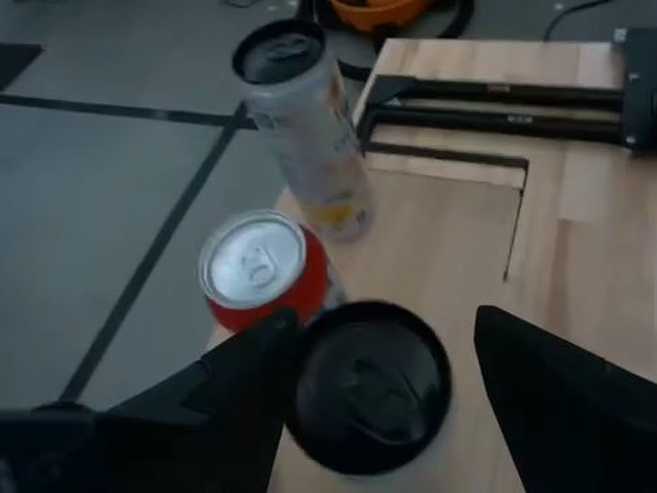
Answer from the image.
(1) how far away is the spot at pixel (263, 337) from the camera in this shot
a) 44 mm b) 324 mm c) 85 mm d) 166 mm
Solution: c) 85 mm
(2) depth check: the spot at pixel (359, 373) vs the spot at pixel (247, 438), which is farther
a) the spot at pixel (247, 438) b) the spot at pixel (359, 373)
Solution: b) the spot at pixel (359, 373)
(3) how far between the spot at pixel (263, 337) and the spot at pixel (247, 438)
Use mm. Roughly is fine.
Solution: 20 mm
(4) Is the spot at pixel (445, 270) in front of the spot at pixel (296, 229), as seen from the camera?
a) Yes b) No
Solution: b) No
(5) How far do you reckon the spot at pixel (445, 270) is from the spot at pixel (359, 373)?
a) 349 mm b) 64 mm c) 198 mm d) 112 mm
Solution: c) 198 mm
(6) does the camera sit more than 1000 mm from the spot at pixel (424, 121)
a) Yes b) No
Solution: b) No
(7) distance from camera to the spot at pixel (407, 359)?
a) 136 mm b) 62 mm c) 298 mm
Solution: a) 136 mm
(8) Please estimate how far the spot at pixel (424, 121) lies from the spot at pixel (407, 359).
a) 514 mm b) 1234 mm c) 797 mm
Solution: a) 514 mm
